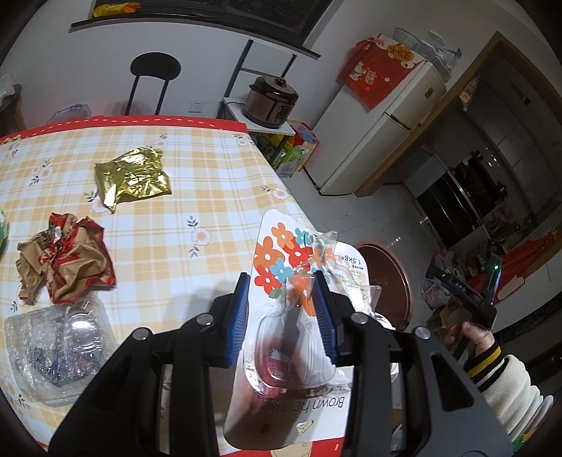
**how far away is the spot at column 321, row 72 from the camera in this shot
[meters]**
1.332 meters

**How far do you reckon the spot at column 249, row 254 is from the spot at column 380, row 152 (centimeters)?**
158.4 centimeters

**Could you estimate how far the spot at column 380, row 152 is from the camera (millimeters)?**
1521 millimeters

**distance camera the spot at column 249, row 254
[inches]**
12.9 inches

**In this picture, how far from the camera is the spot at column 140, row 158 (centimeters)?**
30.3 centimeters

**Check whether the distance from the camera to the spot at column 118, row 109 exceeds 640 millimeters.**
yes

